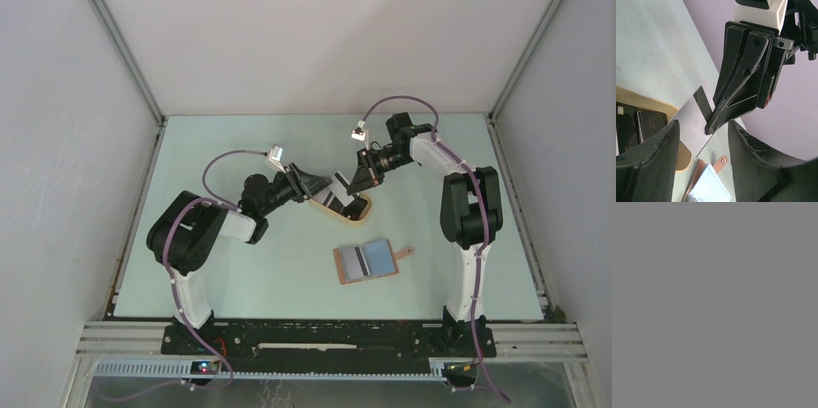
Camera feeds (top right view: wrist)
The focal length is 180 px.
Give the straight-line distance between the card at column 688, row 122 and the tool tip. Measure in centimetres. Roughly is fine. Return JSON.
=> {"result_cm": 3}
